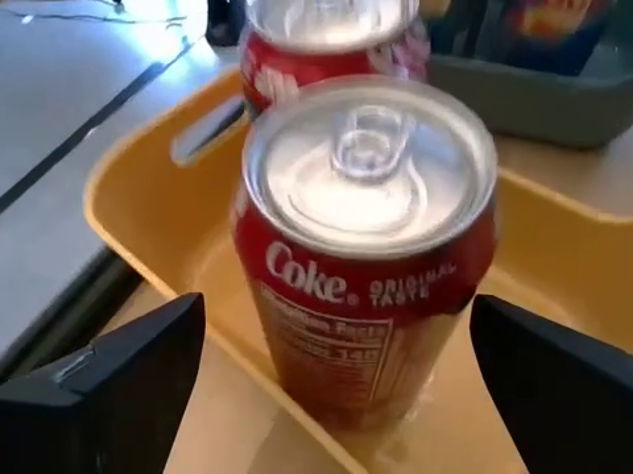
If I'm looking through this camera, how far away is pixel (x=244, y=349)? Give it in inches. Around 7.8 inches.
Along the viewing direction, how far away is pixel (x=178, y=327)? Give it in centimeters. Around 8.6 centimeters.
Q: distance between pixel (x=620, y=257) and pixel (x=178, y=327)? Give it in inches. Around 6.9 inches.
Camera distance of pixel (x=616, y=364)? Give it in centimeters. Around 7.1 centimeters.
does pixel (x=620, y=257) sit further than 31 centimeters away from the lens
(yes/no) No.
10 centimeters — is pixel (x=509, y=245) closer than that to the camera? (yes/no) No.
